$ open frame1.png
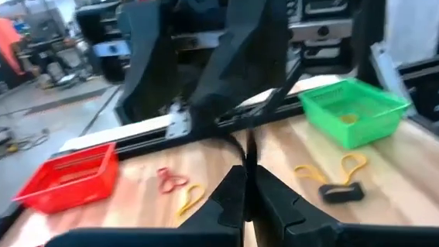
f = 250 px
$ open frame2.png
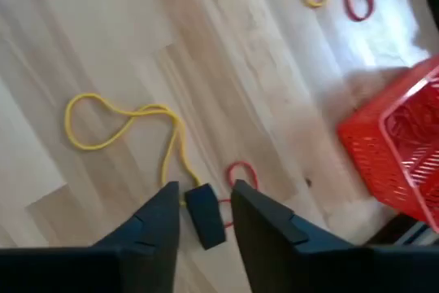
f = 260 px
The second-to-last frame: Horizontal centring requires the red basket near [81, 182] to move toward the right.
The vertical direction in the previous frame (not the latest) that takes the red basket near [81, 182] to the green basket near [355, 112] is up.
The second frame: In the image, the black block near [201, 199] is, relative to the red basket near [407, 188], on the left.
